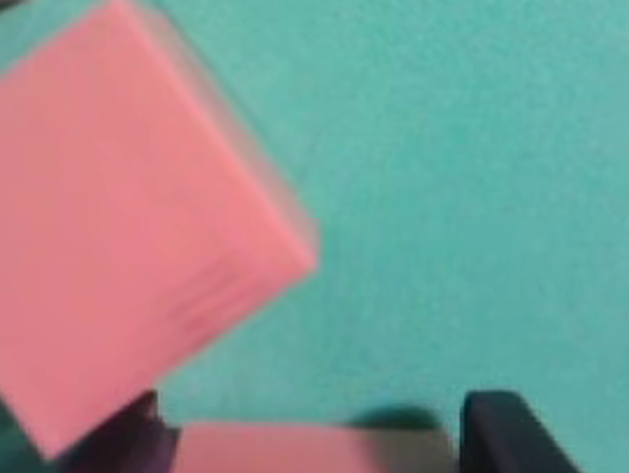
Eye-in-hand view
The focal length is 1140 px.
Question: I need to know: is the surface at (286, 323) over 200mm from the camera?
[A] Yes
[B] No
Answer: [B] No

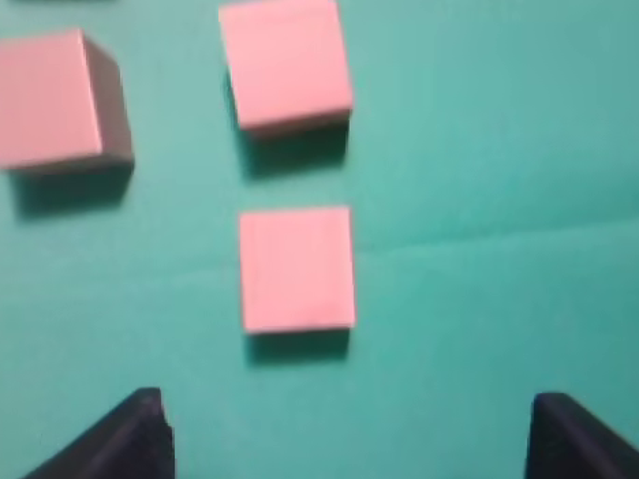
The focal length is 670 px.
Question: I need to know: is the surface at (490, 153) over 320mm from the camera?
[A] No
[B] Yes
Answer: [A] No

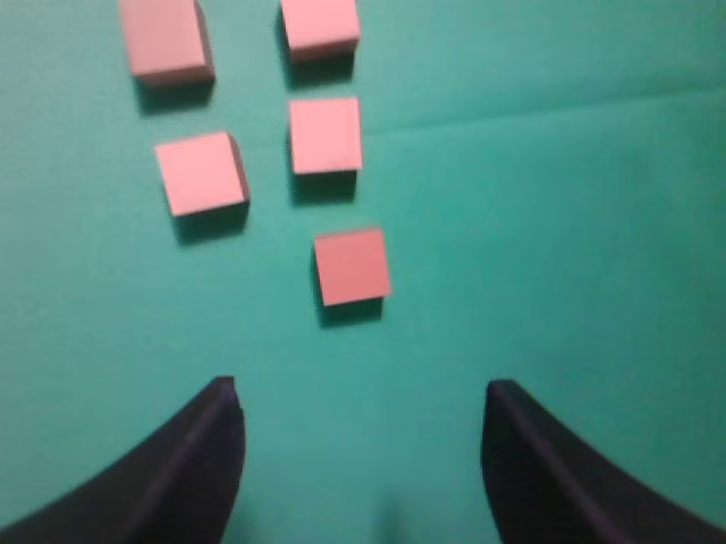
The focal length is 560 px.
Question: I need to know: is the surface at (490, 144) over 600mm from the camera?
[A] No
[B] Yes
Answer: [A] No

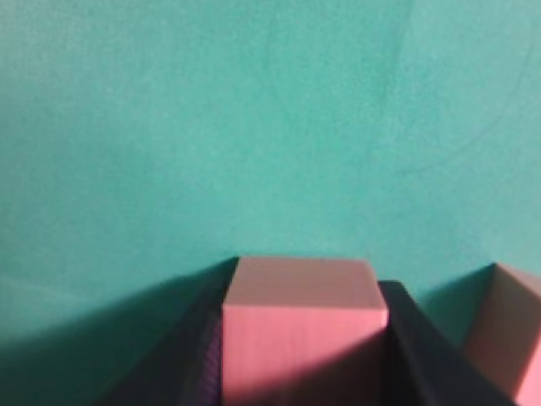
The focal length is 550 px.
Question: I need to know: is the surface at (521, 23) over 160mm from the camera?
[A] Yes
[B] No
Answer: [B] No

